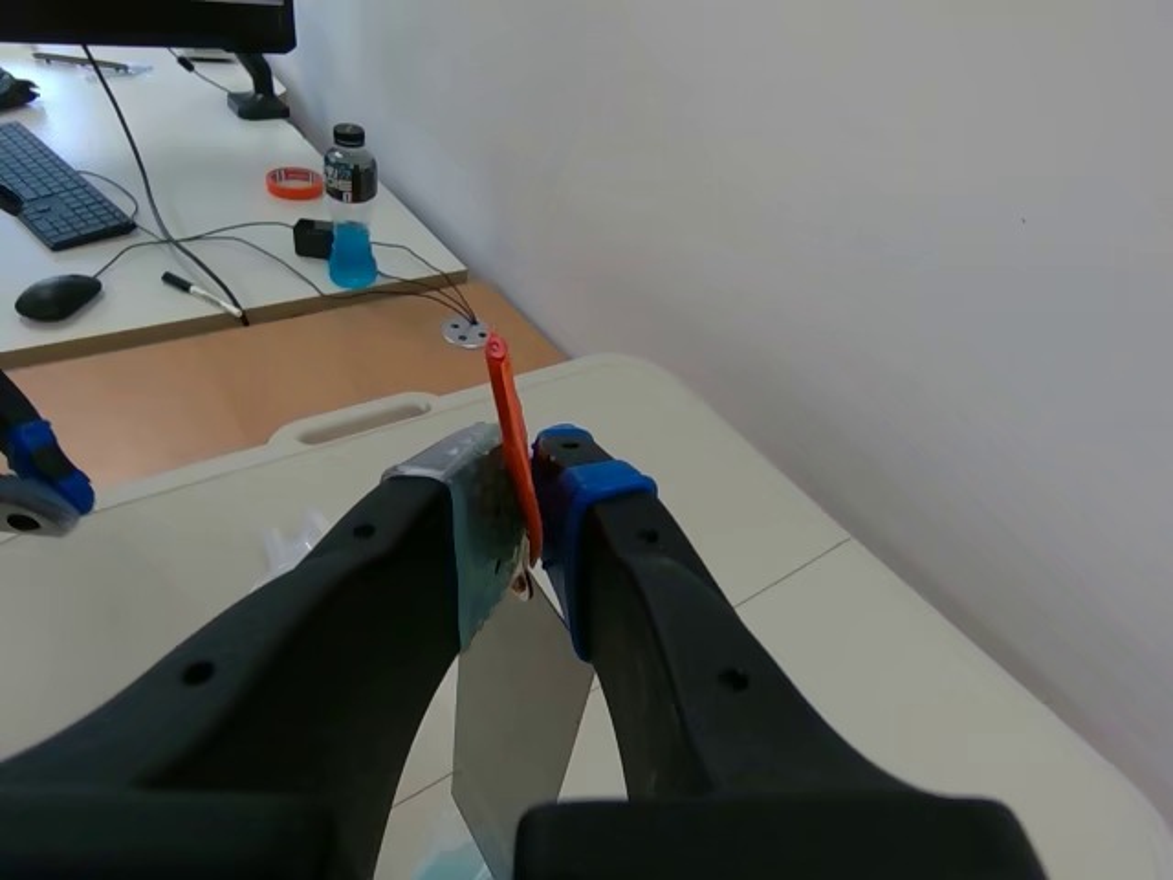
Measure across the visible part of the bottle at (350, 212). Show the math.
Real size ≈ 22.7 cm
Edges: (350, 125), (350, 288)
Size in pixels = 288 - 125 = 163 px
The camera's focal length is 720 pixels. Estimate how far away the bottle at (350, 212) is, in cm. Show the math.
Distance from the camera = focal length · real size / size in pixels = 720 · 22.7 / 163 = 100.3 cm
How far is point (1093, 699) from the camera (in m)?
0.58
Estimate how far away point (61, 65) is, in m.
1.42
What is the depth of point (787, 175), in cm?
67.3
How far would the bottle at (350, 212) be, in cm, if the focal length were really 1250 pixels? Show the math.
Distance from the camera = focal length · real size / size in pixels = 1250 · 22.7 / 163 = 174.1 cm
